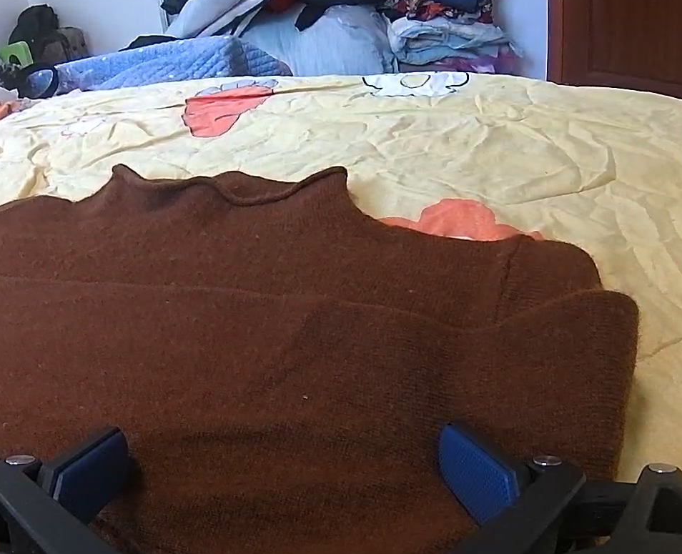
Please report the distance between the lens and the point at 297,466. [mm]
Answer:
Close to 137 mm.
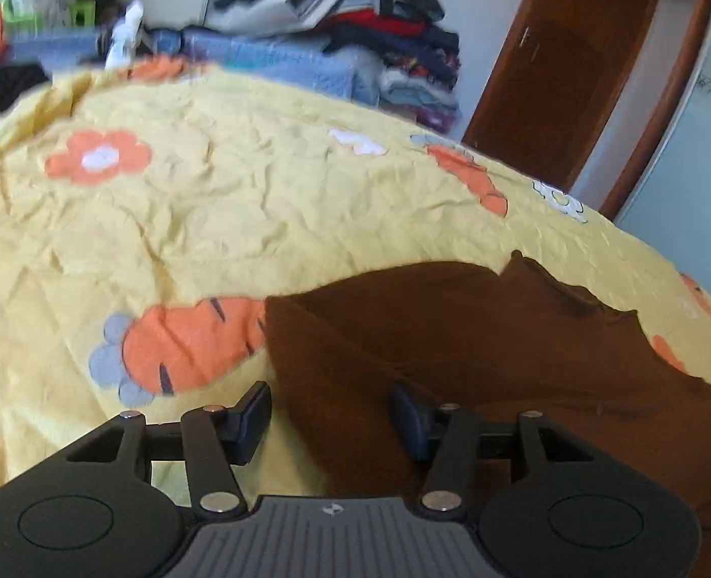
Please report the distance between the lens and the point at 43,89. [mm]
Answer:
Close to 246 mm.
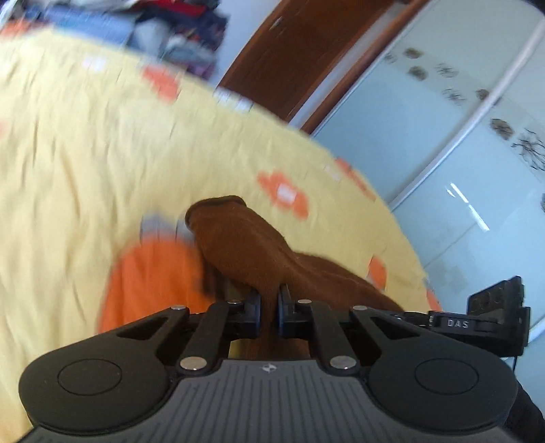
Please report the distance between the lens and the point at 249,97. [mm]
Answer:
Close to 2291 mm.
